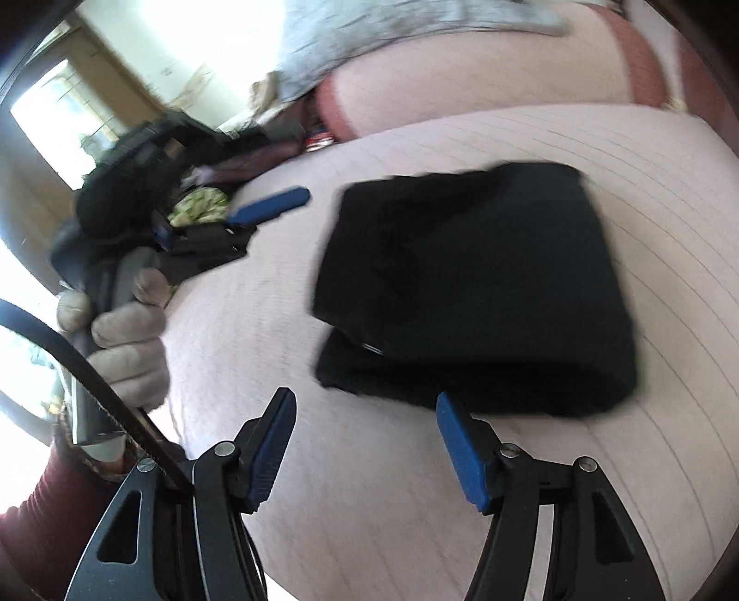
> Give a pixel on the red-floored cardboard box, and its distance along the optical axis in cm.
I can't see the red-floored cardboard box here.
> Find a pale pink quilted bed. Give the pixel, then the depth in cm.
(x=416, y=486), 12.8 cm
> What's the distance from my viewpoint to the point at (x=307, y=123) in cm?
The distance from the camera to the point at (x=307, y=123) is 60.4 cm.
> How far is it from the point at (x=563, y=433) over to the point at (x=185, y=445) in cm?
The vector from the point at (x=563, y=433) to the point at (x=185, y=445) has a length of 32.7 cm.
